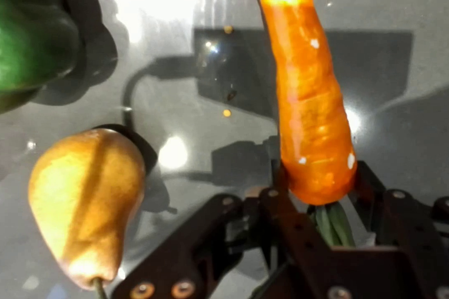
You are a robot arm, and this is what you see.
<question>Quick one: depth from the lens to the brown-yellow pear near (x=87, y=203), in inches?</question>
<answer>6.3 in</answer>
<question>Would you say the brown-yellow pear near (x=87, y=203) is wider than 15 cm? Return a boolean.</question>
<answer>False</answer>
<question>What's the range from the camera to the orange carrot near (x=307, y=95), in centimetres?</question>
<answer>14.1 cm</answer>
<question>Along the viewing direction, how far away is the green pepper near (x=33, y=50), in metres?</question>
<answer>0.130 m</answer>
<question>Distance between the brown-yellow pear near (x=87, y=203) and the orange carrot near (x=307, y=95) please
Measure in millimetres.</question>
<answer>127 mm</answer>
